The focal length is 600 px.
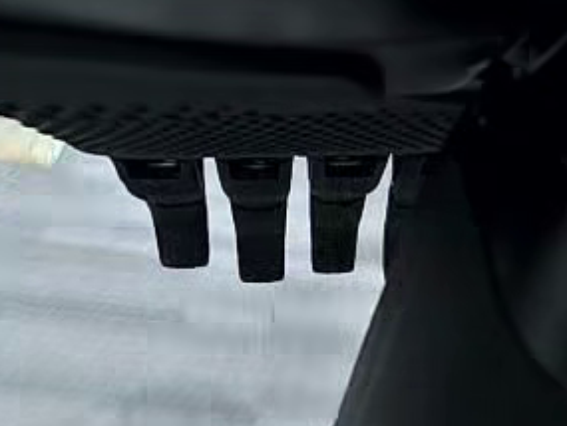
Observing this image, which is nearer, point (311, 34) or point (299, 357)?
point (311, 34)

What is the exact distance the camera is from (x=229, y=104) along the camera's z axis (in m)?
0.070

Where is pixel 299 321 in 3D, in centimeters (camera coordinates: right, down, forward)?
(1.8, 11.9, 65.8)

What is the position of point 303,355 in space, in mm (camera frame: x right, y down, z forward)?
(22, 152, 639)

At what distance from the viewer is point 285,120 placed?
0.074 metres

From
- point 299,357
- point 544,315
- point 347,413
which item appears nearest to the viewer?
point 544,315

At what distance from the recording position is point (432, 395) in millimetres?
64

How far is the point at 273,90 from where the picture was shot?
6.4cm

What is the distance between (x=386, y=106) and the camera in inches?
2.69

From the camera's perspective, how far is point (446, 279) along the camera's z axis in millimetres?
62

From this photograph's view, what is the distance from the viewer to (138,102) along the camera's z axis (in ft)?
0.228

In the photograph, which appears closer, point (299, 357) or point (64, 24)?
point (64, 24)

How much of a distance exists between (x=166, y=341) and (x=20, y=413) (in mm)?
156

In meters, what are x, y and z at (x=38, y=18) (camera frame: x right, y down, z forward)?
(-0.022, -0.018, 0.056)

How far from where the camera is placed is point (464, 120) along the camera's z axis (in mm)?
64

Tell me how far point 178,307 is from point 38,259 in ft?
0.571

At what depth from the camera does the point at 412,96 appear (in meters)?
0.066

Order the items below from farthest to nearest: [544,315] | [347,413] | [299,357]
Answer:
1. [299,357]
2. [347,413]
3. [544,315]

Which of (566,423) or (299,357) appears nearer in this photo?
(566,423)

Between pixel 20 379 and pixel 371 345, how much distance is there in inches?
25.34

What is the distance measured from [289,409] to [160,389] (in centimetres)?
13.5

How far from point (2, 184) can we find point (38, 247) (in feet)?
0.343

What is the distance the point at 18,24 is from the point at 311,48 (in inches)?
1.07
